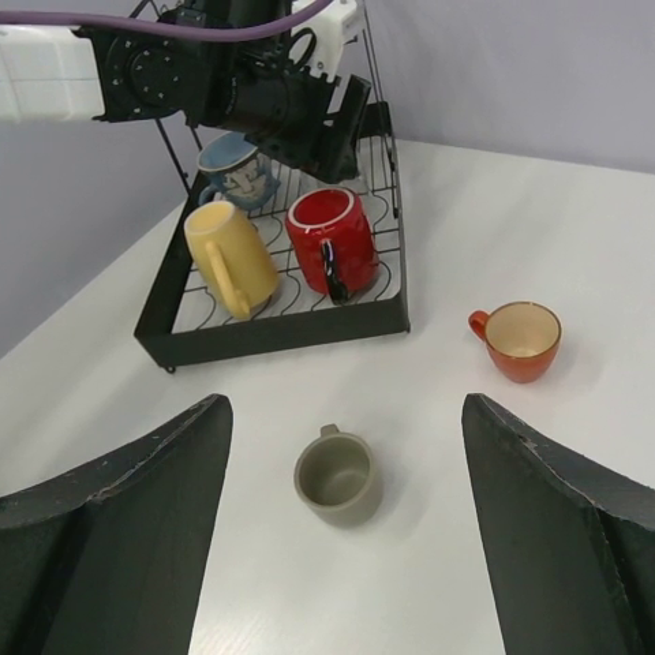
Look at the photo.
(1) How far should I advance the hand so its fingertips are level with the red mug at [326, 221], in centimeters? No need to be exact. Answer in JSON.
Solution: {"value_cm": 35}
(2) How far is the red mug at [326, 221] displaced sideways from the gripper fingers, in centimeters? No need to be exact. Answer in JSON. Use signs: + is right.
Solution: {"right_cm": -3}
